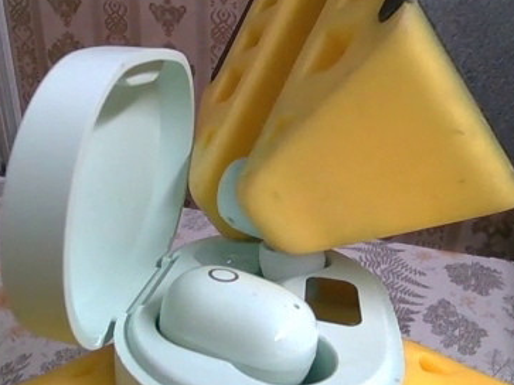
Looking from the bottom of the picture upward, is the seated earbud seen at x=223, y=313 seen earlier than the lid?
Yes

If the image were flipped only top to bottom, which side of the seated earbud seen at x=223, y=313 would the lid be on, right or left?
Left

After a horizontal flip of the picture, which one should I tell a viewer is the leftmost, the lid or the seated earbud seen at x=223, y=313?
The seated earbud

